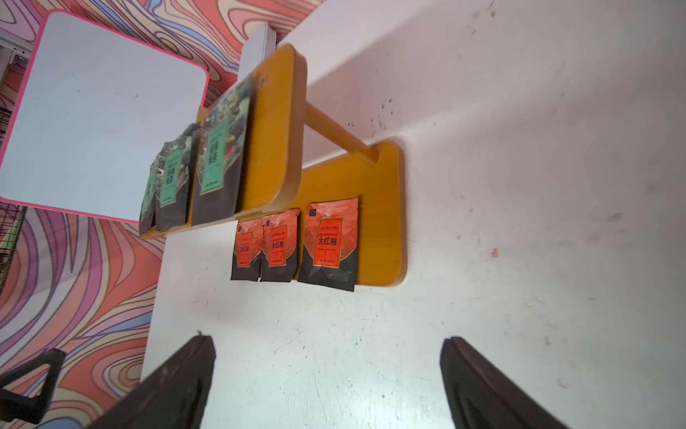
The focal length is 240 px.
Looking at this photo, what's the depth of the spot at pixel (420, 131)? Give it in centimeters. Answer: 24 cm
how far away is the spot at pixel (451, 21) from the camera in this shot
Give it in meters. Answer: 0.24 m
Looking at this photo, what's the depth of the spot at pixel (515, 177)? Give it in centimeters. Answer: 18 cm
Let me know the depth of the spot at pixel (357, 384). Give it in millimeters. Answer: 230 mm
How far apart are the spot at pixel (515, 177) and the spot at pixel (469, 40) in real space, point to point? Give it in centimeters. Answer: 13 cm
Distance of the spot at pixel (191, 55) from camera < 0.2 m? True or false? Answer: false
